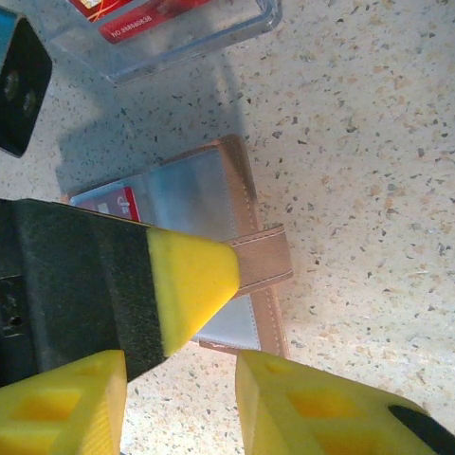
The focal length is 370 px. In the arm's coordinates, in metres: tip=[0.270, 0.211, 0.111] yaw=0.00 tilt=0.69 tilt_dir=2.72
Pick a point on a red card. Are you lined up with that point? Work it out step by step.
Red card: at (154, 14)
Spot straight below the gripper: (311, 270)
Error right in the image ≈ -0.079 m
Error up in the image ≈ 0.123 m
Image right, in the arm's axes = (cos(yaw), sin(yaw)) = (cos(0.00), sin(0.00)) = (1.000, 0.000)
Image up, in the arm's axes = (-sin(yaw), cos(yaw)) = (0.000, 1.000)
Move = error right · image right + error up · image up = -0.079 · (1.000, 0.000) + 0.123 · (0.000, 1.000) = (-0.079, 0.123) m
Goal = tip + move = (0.270, 0.211) + (-0.079, 0.123) = (0.191, 0.334) m
Length of the move = √((-0.079)² + 0.123²) = 0.146 m
Lined up (within 0.02 m)? 0.146 ≥ 0.02, so no
